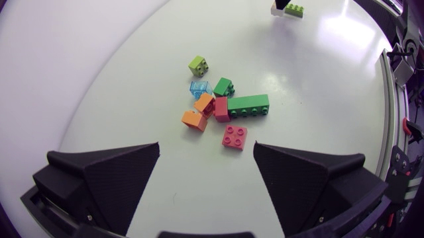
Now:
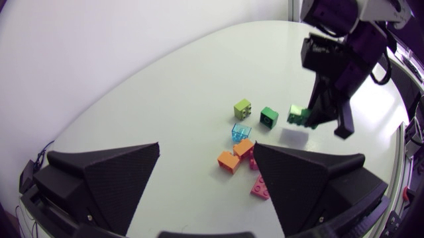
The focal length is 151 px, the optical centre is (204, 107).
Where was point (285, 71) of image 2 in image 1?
[240, 18]
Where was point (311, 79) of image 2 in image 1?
[269, 20]
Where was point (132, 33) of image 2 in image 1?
[87, 32]
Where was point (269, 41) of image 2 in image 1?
out of view
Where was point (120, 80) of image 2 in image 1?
[90, 80]
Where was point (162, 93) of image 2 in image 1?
[126, 76]
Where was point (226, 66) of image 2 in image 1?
[179, 31]
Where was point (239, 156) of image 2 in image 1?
[201, 112]
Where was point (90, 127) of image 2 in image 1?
[77, 133]
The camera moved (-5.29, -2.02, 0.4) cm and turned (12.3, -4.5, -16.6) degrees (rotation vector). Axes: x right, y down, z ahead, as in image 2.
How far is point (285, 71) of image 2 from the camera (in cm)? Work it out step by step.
Match in image 1: (240, 18)
Lens distortion: too large to triangulate
Depth: about 38.3 cm
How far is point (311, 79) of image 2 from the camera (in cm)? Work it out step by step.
Match in image 1: (269, 20)
Lens distortion: too large to triangulate
Depth: about 34.1 cm
